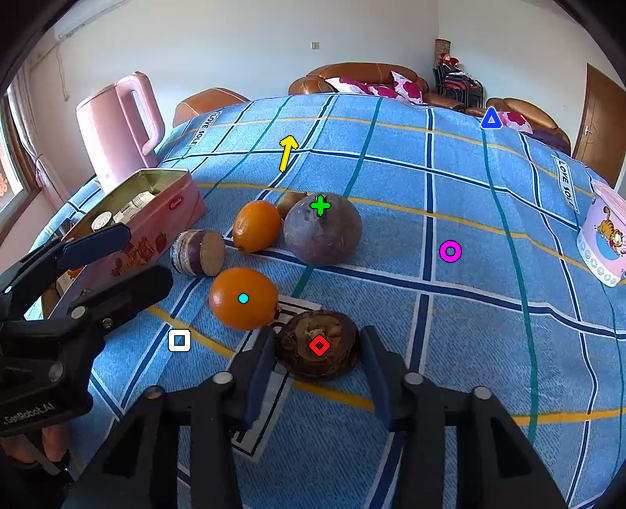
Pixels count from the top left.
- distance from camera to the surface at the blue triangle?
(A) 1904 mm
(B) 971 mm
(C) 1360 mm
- A
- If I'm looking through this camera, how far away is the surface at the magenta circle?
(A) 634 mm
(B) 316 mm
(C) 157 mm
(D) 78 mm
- C
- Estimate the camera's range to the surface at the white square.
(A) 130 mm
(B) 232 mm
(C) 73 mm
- A
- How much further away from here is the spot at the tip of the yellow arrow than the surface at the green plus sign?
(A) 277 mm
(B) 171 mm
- B
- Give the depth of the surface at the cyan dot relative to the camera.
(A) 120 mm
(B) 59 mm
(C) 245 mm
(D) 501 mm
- A
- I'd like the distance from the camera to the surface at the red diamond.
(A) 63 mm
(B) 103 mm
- B
